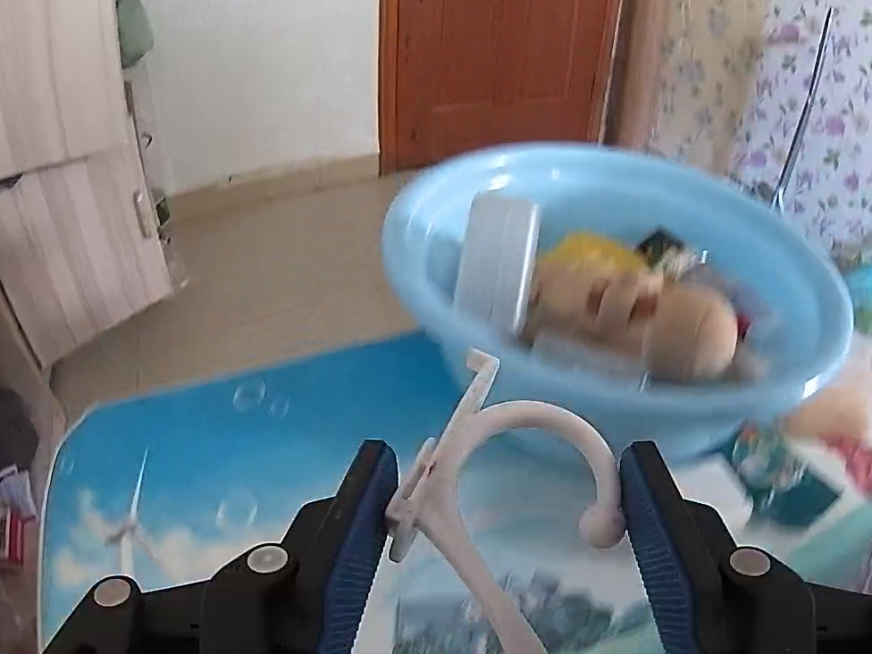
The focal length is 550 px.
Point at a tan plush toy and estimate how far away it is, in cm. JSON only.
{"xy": [682, 332], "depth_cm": 21.7}
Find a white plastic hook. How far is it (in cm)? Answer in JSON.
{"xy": [423, 502], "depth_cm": 11.8}
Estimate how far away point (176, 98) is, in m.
1.243
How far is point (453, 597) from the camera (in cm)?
21.6
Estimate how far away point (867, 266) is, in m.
1.233
